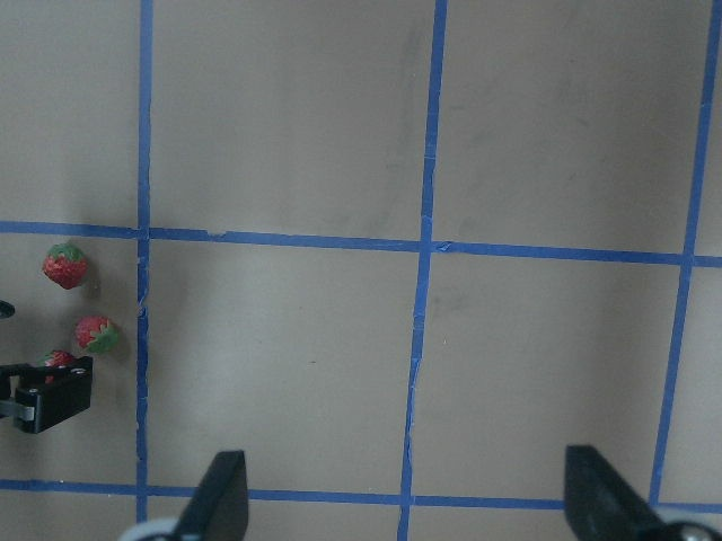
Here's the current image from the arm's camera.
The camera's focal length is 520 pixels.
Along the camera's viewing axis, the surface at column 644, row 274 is 45.4 cm out.
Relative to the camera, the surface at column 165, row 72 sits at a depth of 42.3 cm.
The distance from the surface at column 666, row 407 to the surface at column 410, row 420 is 23.1 cm.
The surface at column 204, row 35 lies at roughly 42.0 cm from the camera.
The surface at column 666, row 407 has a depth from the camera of 47.0 cm.
